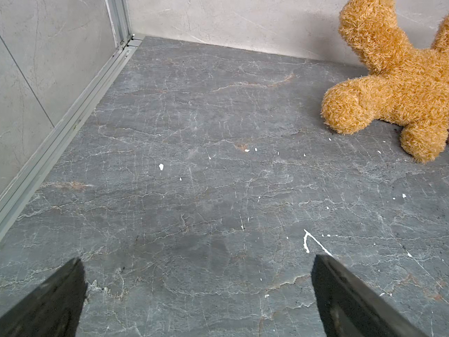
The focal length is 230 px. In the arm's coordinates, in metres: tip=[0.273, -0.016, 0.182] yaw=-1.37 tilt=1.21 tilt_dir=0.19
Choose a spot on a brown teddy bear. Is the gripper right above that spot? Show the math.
Brown teddy bear: pixel (414, 86)
Where the gripper would land: (196, 328)
Error right in the image: about 0.317 m
Error up in the image: about 0.258 m
Image right, in the arm's axes = (cos(yaw), sin(yaw)) = (cos(-1.37), sin(-1.37)) = (0.199, -0.980)
Image up, in the arm's axes = (-sin(yaw), cos(yaw)) = (0.980, 0.199)
Move = error right * image right + error up * image up = 0.317 * (0.199, -0.980) + 0.258 * (0.980, 0.199) = (0.316, -0.259) m
New position = tip + move = (0.273, -0.016) + (0.316, -0.259) = (0.589, -0.275) m
Distance to move = sqrt(0.316^2 + (-0.259)^2) = 0.409 m
Lined up (within 0.02 m)? 0.409 >= 0.02, so no
